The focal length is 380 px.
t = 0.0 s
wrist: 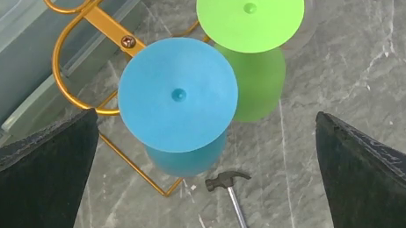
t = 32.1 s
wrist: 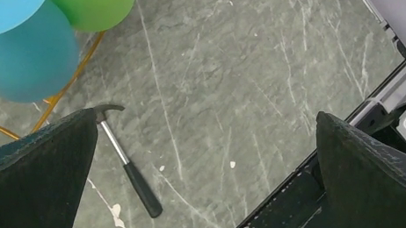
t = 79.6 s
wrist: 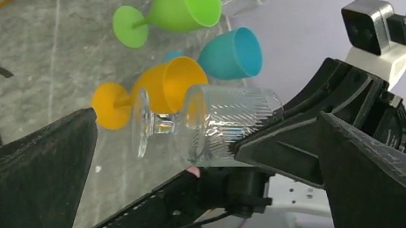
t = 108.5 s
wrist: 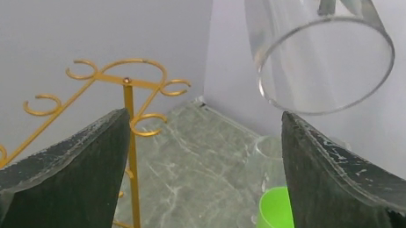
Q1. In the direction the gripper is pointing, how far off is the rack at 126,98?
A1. 174 millimeters

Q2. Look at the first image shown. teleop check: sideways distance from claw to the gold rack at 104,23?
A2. Left: 75 millimeters

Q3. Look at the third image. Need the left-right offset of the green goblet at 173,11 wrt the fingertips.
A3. Left: 64 millimeters

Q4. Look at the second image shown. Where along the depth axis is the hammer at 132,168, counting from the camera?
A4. 506 millimeters

